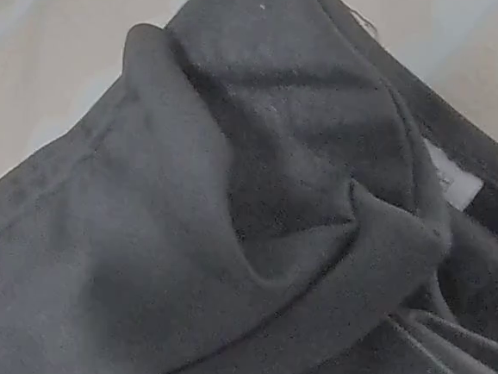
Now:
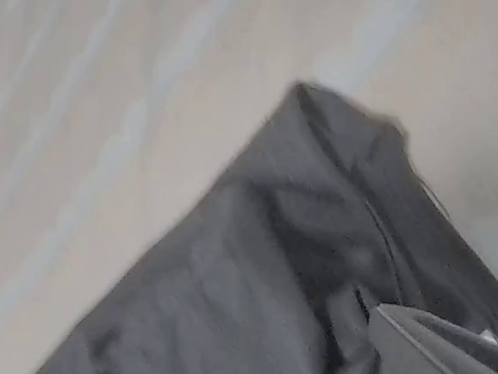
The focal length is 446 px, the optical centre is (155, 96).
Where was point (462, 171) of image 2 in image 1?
out of view
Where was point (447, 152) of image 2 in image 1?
out of view
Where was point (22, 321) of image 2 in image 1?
out of view
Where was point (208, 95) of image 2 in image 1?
out of view
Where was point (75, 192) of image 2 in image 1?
out of view
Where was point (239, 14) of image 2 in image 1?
out of view
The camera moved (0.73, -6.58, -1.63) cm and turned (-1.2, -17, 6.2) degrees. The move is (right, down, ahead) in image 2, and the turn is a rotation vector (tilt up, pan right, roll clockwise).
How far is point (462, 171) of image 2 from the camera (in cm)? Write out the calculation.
Same point in image 1: out of view, so can't triangulate
Estimated depth ≈ 11.9 cm
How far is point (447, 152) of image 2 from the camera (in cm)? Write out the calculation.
Same point in image 1: out of view, so can't triangulate
Estimated depth ≈ 12.4 cm
